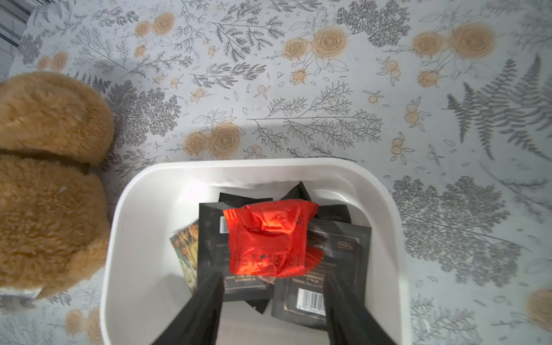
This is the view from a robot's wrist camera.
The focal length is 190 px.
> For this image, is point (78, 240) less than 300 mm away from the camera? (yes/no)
Yes
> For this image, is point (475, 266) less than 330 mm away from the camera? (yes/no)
Yes
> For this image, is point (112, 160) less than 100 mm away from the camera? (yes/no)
No
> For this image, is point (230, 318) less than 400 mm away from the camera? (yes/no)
Yes
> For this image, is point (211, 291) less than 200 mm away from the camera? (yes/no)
Yes
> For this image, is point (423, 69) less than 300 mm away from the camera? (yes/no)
Yes
